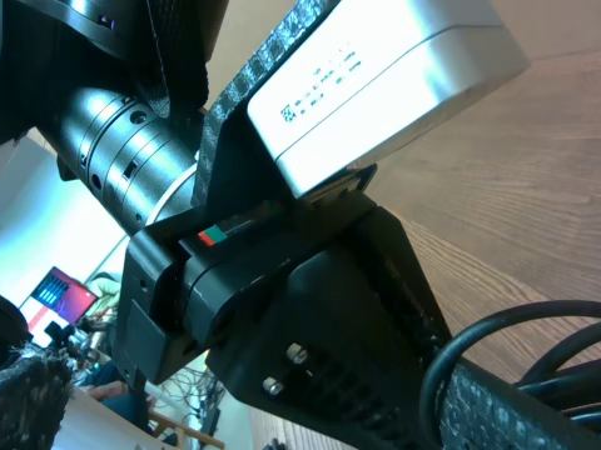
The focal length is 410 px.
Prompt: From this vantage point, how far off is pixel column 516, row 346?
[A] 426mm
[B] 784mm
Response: A

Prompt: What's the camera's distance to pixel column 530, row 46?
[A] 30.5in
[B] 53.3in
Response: A

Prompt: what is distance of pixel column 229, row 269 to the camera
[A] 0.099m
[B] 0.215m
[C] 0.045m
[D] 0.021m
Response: A

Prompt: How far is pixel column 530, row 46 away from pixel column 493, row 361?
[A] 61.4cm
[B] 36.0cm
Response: A

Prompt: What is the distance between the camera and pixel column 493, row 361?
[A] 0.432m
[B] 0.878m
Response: A

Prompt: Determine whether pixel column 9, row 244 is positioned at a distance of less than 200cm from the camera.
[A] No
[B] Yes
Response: A

